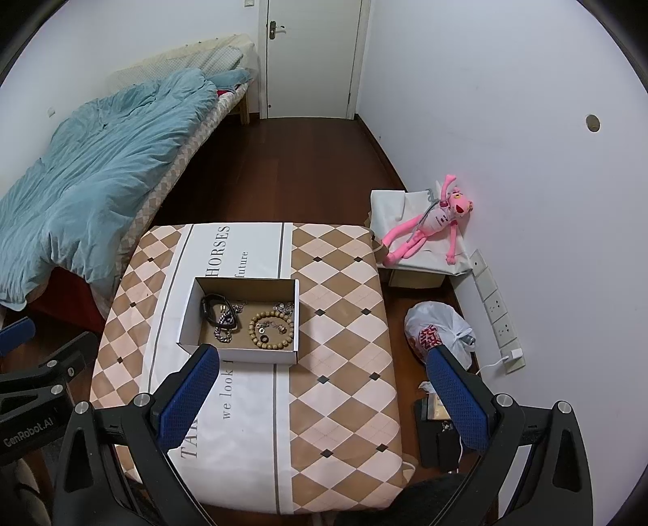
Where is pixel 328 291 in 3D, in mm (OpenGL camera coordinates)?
(12, -30, -472)

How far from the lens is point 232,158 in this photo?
158.7cm

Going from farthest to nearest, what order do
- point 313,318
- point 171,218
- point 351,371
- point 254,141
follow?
1. point 254,141
2. point 171,218
3. point 313,318
4. point 351,371

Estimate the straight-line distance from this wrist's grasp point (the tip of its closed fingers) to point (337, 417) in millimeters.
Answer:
278

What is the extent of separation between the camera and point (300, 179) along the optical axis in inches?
57.49

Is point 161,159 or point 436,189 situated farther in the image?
point 436,189

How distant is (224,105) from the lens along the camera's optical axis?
119.9 centimetres

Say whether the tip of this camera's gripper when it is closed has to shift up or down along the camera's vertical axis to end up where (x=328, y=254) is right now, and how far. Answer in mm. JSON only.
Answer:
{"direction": "up", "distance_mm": 81}

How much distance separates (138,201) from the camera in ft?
1.826

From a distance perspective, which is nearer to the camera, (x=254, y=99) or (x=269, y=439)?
(x=269, y=439)

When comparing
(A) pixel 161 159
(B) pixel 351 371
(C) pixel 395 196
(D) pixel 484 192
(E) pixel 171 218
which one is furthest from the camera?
(E) pixel 171 218

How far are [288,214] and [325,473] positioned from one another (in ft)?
3.829

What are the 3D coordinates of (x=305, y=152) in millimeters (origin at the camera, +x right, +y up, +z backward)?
(-121, 905, -1679)

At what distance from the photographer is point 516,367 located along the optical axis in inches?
22.02

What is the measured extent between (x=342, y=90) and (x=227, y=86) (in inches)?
45.16

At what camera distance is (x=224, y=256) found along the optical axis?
1.645 ft

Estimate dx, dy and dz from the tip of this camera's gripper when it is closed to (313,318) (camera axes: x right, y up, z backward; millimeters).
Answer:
(-16, -40, -308)

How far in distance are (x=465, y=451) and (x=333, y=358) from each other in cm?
72.7

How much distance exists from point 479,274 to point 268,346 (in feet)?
2.504

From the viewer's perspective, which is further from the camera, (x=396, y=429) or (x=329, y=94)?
(x=329, y=94)

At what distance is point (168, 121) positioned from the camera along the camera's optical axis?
720 mm

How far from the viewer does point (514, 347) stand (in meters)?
0.581

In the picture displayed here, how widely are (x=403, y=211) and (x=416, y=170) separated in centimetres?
35.6

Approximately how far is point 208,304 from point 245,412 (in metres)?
0.199

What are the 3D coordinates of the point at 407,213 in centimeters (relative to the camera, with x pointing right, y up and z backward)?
(36.8, 26.7, -101.7)

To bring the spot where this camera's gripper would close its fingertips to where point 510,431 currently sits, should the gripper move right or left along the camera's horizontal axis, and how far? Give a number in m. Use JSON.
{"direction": "right", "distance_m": 0.055}

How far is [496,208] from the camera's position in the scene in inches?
25.59
